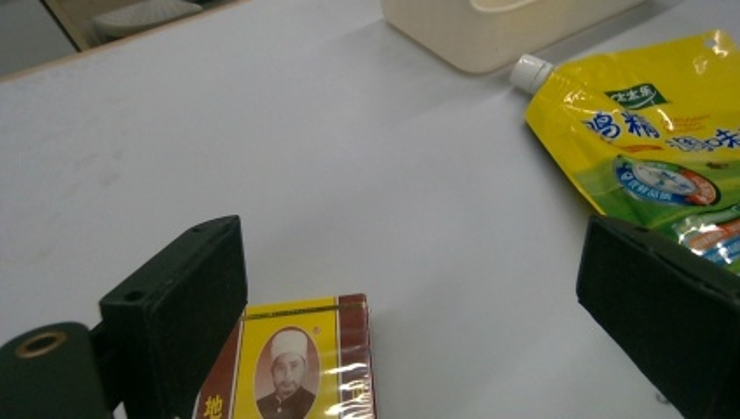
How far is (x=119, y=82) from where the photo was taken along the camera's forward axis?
30.1cm

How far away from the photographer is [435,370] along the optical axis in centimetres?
14.6

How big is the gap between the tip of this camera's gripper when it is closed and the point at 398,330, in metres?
0.06

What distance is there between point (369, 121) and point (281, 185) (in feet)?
0.24

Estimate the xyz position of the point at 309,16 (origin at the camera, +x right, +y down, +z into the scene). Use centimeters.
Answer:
(-5.5, -17.9, 35.0)

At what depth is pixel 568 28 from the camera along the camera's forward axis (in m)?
0.27

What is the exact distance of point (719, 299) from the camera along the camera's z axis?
54mm

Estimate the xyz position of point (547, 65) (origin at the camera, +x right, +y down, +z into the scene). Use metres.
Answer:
(0.111, -0.089, 0.233)

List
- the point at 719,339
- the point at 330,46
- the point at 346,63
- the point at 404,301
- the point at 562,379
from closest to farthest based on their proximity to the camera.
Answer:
the point at 719,339, the point at 562,379, the point at 404,301, the point at 346,63, the point at 330,46

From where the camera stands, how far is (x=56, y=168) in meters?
0.24

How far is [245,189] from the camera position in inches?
8.51

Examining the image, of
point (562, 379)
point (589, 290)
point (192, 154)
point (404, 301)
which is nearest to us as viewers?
point (589, 290)

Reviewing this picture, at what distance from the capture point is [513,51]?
0.842ft

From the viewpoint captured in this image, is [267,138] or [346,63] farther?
[346,63]

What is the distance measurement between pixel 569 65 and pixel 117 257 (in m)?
0.29

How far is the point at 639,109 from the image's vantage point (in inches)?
8.88

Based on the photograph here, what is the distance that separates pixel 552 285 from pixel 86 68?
1.268 feet

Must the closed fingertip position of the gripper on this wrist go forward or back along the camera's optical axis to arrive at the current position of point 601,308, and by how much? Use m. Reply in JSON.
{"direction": "back", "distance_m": 0.038}

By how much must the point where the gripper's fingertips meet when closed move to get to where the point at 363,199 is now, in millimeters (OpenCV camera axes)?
(-13, -11, 92)

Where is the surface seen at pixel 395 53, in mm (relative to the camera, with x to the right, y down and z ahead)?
(21, -123, 298)

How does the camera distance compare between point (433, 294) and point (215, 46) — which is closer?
point (433, 294)

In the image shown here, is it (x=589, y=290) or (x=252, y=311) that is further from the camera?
(x=252, y=311)

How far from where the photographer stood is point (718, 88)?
0.23m

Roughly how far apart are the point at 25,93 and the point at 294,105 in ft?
0.74

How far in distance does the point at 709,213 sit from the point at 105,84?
39.2cm

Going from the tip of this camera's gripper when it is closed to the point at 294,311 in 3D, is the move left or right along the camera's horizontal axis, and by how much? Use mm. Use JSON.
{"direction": "left", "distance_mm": 39}
